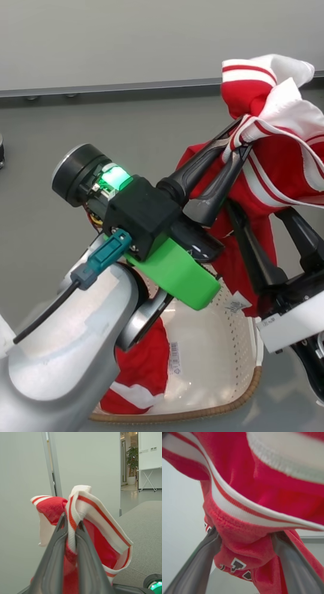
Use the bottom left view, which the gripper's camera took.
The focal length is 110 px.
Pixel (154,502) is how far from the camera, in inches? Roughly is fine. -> 43 in
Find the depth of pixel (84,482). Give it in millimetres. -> 887 mm
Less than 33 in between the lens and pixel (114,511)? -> no
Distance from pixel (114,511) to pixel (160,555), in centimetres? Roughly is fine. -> 92 cm
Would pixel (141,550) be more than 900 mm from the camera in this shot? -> no
